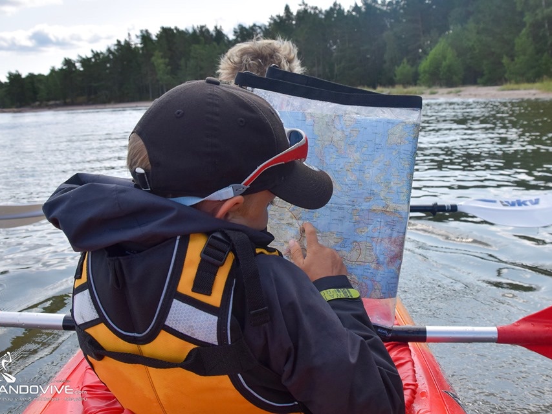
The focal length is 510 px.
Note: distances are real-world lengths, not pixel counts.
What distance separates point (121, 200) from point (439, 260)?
185 inches

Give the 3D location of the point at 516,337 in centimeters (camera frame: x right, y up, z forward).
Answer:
(106, -58, 227)

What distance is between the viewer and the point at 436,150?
1336 centimetres

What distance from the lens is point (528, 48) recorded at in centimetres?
4776

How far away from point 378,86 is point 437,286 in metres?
73.7

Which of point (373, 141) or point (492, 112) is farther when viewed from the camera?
point (492, 112)

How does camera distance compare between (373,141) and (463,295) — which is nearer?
(373,141)

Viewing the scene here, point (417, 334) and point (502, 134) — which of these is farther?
point (502, 134)

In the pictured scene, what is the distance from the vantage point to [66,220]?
1245mm

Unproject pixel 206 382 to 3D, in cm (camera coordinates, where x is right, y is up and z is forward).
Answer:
(-17, -44, 126)

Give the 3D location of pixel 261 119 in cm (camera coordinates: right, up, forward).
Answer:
(-4, 23, 130)

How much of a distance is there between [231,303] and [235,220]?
0.92 feet

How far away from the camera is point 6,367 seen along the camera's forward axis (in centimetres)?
357

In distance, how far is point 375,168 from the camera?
202cm

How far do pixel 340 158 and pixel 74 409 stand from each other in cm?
147

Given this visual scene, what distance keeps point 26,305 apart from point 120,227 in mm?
3993

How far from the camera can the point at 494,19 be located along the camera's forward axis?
5659 centimetres

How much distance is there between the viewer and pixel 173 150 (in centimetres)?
126

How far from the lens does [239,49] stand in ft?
13.4

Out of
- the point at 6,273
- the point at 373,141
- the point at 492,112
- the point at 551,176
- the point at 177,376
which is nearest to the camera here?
the point at 177,376

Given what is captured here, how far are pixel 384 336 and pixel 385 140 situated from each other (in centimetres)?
84

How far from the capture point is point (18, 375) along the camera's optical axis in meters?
3.46

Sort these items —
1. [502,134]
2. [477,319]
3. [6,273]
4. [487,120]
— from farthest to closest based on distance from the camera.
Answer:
1. [487,120]
2. [502,134]
3. [6,273]
4. [477,319]
